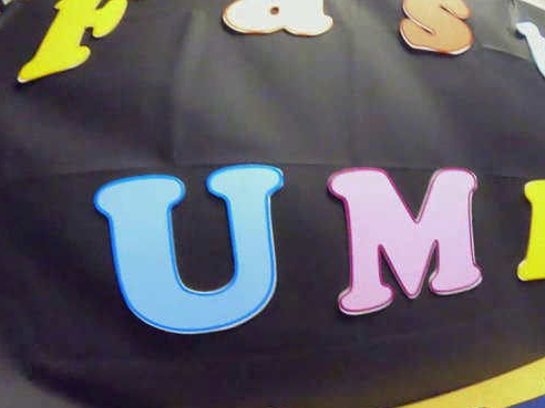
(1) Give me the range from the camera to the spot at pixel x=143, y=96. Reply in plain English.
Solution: Around 638 millimeters.
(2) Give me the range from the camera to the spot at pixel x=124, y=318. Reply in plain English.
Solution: Around 607 millimeters.
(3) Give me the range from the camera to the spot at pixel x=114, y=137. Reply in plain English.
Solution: Around 628 millimeters.
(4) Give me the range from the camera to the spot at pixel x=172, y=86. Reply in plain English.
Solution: Around 643 millimeters.
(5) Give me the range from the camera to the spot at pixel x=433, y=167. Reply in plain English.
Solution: Around 679 millimeters.
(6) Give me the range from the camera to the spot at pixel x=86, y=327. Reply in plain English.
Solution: Around 601 millimeters.
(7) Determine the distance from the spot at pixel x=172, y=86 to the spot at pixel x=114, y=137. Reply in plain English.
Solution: approx 150 millimeters
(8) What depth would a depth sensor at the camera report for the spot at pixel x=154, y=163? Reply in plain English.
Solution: The camera is 628 millimeters from the spot at pixel x=154, y=163.
